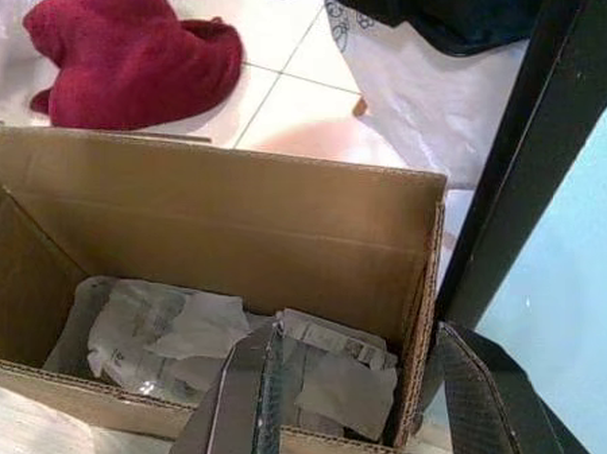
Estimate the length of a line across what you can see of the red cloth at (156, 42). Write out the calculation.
True size ≈ 34.7 cm
Edge pixels: (44, 54), (237, 35)
Apparent size = √((237 − 44)² + (54 − 35)²) = 194 px
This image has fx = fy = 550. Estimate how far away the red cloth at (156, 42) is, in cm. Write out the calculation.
Depth = focal length × true size ÷ apparent size = 550 × 34.7 ÷ 194 = 98.4 cm
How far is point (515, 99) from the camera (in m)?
0.23
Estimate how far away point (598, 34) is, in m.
0.18
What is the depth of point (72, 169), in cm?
48.1
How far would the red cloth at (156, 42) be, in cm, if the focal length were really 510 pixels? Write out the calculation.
Depth = focal length × true size ÷ apparent size = 510 × 34.7 ÷ 194 = 91.2 cm
